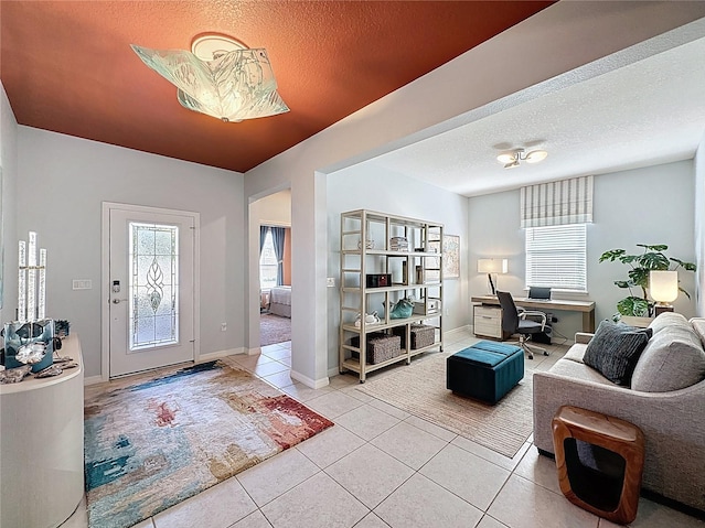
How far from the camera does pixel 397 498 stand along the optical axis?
171 centimetres

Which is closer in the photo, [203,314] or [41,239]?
[41,239]

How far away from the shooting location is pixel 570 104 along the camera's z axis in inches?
107

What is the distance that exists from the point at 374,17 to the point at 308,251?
217 centimetres

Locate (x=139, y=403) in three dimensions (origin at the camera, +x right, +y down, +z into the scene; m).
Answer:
(-2.05, 1.35, 2.85)

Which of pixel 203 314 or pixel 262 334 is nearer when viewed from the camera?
pixel 203 314

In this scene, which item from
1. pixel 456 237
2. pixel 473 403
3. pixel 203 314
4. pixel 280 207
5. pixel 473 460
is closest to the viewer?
pixel 473 460

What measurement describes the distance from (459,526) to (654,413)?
1.28m

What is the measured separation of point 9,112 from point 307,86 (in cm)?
263

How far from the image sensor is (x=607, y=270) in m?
4.73

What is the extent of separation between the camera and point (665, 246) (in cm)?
389

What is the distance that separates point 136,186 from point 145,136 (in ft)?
2.42

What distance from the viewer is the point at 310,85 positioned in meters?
2.32

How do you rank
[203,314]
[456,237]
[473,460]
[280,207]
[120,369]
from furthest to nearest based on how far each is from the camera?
[456,237] → [280,207] → [203,314] → [120,369] → [473,460]

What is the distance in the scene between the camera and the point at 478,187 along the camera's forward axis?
5.61m

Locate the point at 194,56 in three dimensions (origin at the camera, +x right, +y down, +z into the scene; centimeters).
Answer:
(-87, -114, 163)

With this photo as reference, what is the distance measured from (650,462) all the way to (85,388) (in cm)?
487

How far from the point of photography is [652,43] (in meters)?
1.39

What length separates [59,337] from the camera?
8.14 feet

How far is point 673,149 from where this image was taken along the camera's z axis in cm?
372

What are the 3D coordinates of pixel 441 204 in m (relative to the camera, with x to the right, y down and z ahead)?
(1.71, -1.14, 5.65)

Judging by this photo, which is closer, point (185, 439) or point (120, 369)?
point (185, 439)

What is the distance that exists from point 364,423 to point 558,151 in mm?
4023
